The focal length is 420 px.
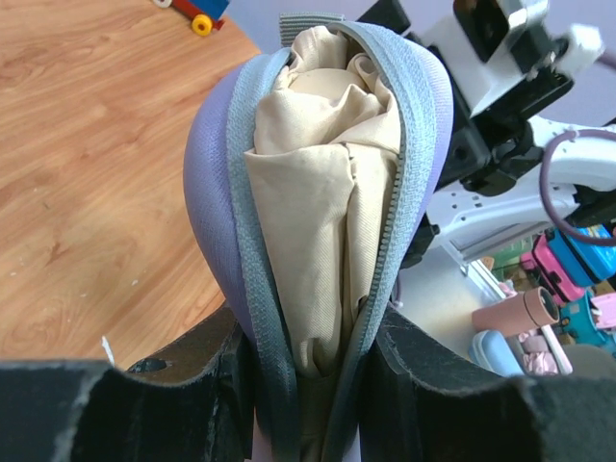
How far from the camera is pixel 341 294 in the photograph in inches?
3.69

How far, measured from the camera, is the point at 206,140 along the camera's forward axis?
9.3 cm

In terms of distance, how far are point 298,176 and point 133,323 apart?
1.138 ft

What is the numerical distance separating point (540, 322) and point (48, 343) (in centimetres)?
71.9

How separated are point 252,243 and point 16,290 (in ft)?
1.083

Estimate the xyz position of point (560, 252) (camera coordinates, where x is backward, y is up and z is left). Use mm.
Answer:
(-2629, -139, -1624)

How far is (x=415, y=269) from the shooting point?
0.736 meters

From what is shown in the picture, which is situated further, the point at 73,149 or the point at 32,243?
the point at 73,149

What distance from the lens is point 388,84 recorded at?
0.093 m

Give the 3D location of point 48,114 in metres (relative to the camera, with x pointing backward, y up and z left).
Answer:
(-0.416, 0.117, 0.259)

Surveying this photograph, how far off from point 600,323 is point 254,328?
13.685 ft

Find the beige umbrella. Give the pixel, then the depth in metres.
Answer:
[323,184], 0.084 metres

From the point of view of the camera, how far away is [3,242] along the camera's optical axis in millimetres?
341

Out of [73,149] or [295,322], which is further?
[73,149]

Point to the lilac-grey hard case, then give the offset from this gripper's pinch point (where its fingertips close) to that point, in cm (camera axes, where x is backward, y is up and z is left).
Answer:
(212, 221), offset (5.8, 2.1, 2.2)

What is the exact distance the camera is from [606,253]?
253.9 centimetres

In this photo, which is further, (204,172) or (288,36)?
(288,36)

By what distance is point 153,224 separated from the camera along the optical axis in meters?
0.437

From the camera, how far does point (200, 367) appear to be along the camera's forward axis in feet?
0.238
